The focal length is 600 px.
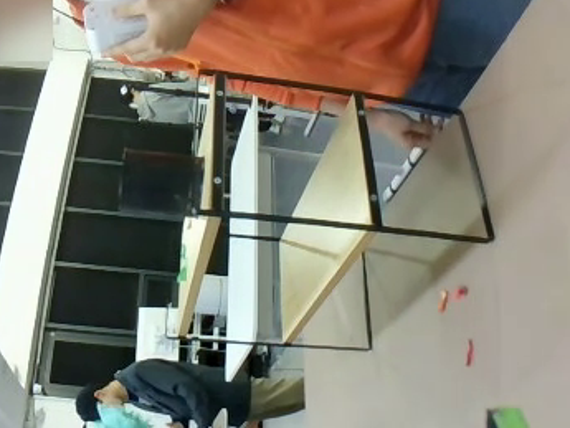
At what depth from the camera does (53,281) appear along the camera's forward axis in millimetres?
5623

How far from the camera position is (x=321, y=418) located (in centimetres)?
122.5

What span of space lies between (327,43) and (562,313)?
21.02 inches

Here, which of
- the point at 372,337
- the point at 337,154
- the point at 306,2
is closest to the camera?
the point at 337,154

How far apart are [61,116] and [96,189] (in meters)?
0.938

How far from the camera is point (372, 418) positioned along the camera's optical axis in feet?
3.177

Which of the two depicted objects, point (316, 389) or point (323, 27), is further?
point (316, 389)

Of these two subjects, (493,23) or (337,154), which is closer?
(337,154)

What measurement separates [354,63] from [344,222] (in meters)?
0.350

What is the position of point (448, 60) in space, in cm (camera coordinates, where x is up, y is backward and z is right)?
(25.9, -95.0, 27.4)

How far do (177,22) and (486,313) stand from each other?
55.9 cm

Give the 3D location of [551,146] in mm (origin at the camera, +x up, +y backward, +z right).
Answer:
(75, -590, 283)

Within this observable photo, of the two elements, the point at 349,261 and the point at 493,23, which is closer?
the point at 349,261

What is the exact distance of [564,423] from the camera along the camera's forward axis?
50.9 centimetres

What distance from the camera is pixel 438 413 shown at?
0.754 meters

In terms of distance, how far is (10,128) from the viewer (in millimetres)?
5993

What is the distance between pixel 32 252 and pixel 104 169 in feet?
3.863

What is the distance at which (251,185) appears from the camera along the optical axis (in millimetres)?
2888

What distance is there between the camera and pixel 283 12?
0.861 m

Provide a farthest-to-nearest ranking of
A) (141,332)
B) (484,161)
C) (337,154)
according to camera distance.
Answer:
(141,332), (337,154), (484,161)

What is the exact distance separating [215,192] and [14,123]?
618.2 cm

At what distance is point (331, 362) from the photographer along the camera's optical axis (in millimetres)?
1207

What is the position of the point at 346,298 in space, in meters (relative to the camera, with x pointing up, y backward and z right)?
(-0.168, -1.179, 0.123)
